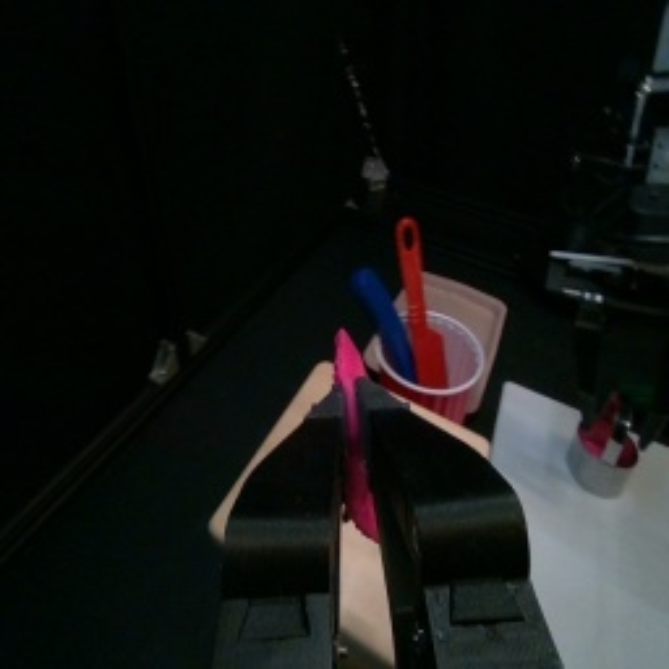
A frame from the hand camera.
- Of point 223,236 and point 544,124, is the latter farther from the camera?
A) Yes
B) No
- A) Yes
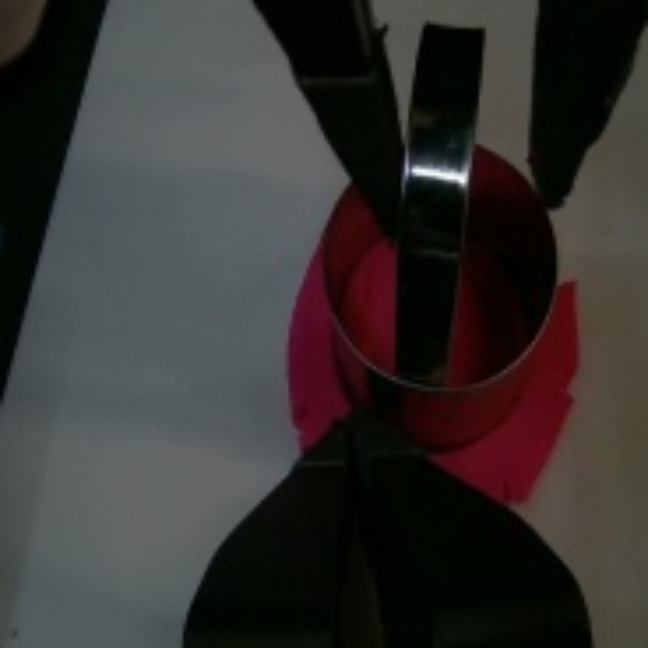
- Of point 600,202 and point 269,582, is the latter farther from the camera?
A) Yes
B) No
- B) No
